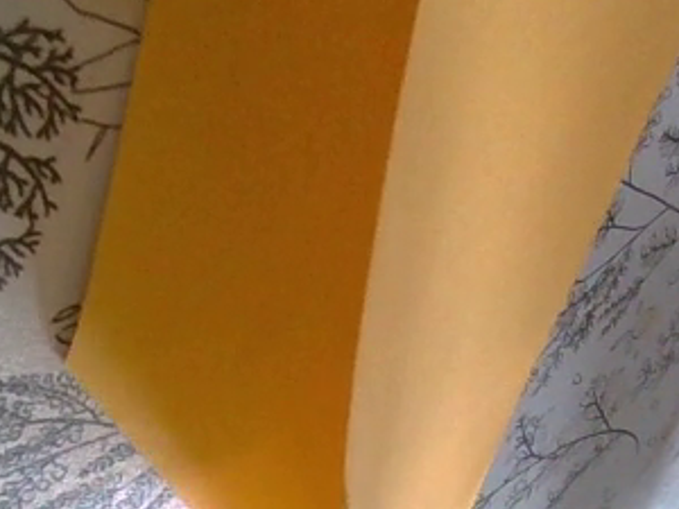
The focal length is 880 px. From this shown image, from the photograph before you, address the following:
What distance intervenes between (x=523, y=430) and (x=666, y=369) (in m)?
0.083

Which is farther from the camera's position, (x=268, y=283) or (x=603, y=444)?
(x=603, y=444)

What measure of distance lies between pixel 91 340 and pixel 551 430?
5.59 inches

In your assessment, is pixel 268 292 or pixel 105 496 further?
pixel 105 496

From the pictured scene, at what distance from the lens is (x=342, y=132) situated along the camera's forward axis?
2.86 inches

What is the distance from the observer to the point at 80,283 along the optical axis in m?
0.082

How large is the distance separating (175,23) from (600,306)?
0.442 feet

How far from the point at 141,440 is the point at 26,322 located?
0.055 feet

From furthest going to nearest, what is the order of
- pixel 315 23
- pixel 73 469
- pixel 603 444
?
pixel 603 444, pixel 73 469, pixel 315 23

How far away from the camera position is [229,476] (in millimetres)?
84

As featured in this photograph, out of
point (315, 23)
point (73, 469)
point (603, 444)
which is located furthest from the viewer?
point (603, 444)

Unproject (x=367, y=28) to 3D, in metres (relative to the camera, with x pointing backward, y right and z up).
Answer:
(-0.070, 0.002, 0.017)

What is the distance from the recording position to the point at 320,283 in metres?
0.076

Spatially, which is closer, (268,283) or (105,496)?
(268,283)

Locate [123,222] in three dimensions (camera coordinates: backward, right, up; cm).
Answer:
(-7.9, -1.9, 0.3)

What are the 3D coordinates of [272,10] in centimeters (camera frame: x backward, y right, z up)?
(-7.2, -0.5, 1.9)

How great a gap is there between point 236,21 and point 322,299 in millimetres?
24

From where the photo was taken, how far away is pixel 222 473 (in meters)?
0.084

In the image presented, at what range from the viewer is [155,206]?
7.8cm

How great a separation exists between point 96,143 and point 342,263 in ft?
0.077

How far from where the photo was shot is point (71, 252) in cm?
7.9

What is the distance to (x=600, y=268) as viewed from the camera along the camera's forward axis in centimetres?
17.5

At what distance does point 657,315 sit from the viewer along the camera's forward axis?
0.219 metres
